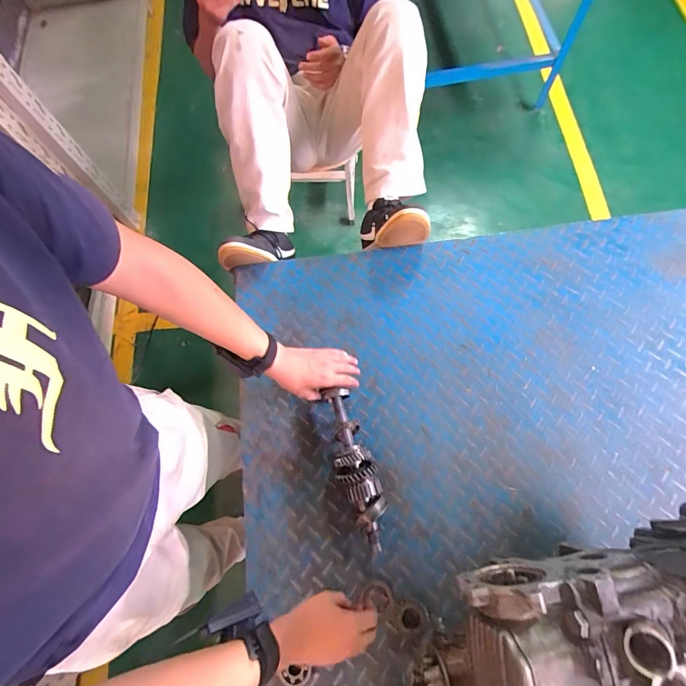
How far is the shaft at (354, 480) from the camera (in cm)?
72.9
